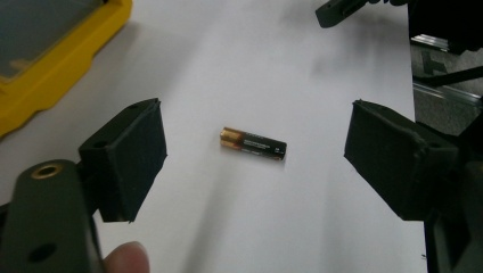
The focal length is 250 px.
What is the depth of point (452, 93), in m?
1.30
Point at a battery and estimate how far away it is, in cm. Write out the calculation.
Location: (254, 143)
Endpoints: (220, 136), (285, 152)
Span in pixels = √((285 - 220)² + (152 - 136)²) = 67 px
Real span ≈ 4.9 cm
Distance from the camera = focal length × real span / span in pixels = 250 × 4.9 / 67 = 18.3 cm
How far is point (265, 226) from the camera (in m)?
0.16
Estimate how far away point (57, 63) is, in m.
0.18
